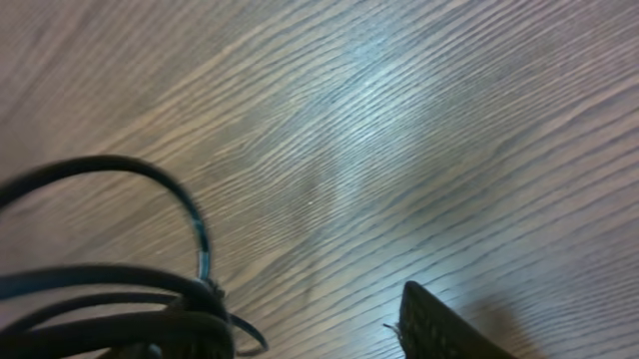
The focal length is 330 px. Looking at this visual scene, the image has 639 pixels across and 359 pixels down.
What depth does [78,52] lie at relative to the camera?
294mm

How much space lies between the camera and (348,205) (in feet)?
0.83

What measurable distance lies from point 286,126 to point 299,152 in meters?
0.02

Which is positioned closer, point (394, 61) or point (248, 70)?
point (394, 61)

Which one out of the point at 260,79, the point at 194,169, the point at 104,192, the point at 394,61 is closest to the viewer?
the point at 394,61

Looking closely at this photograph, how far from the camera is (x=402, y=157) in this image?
238 mm

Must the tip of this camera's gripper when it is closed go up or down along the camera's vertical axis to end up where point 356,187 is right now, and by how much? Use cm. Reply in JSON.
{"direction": "up", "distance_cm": 2.7}

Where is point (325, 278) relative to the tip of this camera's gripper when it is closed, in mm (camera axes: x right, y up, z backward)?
(8, -48, -171)

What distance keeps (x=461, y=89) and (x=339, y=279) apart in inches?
6.70

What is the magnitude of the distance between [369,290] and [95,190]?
0.897ft

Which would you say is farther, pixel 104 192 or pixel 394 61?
pixel 104 192

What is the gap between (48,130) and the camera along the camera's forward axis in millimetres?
315

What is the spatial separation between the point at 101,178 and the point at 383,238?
26.8cm

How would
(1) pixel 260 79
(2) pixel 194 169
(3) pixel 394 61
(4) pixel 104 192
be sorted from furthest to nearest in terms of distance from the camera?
1. (4) pixel 104 192
2. (2) pixel 194 169
3. (1) pixel 260 79
4. (3) pixel 394 61

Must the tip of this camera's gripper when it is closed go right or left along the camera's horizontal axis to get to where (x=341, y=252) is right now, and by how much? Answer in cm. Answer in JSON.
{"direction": "right", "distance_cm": 2.0}

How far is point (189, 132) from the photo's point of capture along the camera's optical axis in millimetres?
278

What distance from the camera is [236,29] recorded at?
25.6cm

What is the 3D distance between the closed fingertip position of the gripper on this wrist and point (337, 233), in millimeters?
165

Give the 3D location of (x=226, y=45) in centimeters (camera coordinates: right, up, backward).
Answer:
(-7.3, 10.7, -25.9)

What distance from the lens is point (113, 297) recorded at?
0.33 metres

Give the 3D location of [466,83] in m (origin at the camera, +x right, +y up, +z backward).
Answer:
(0.103, 0.065, -0.222)

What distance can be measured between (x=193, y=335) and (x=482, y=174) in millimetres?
218

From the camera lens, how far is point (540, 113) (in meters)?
0.21

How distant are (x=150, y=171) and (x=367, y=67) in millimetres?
210

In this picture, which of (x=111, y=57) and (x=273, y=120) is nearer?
(x=273, y=120)

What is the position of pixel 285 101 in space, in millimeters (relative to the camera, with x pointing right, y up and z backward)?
(-25, 60, -254)

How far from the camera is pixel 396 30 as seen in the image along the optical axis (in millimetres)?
228
